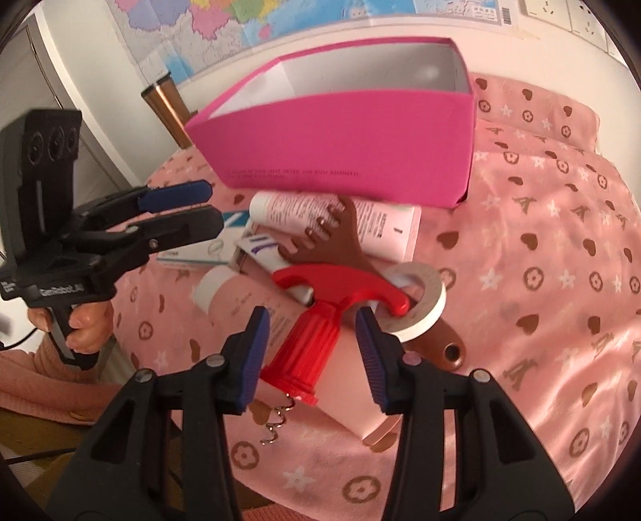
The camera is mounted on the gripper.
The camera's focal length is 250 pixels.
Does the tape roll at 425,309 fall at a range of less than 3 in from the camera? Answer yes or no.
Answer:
No
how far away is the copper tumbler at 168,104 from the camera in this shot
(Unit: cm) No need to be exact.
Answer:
Looks like 41 cm.
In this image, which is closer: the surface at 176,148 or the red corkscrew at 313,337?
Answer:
The red corkscrew at 313,337 is in front.
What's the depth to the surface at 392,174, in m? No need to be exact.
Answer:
Estimated at 0.18 m.
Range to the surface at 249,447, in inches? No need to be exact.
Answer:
I'd say 5 in.
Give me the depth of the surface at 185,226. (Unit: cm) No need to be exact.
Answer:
12 cm from the camera.
